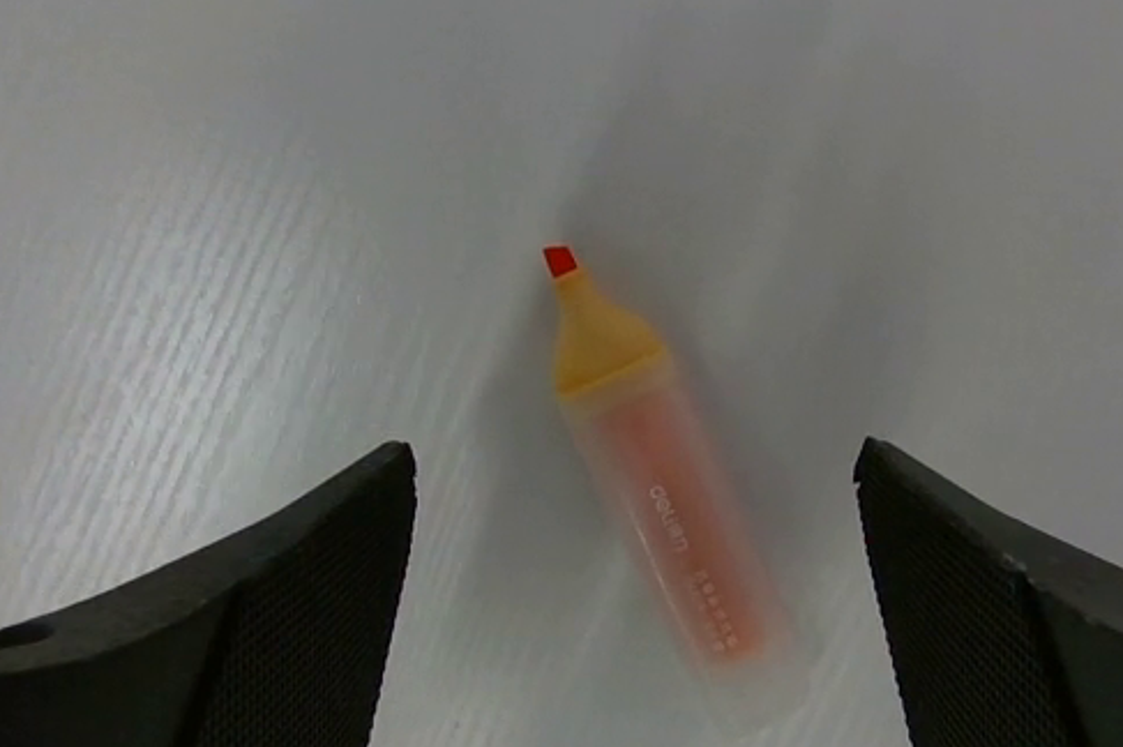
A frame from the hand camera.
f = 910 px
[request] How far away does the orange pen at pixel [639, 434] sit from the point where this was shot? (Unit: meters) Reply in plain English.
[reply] The orange pen at pixel [639, 434] has a depth from the camera of 0.179 m.
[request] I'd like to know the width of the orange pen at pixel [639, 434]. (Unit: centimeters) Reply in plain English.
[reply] The width across the orange pen at pixel [639, 434] works out to 2.2 cm.
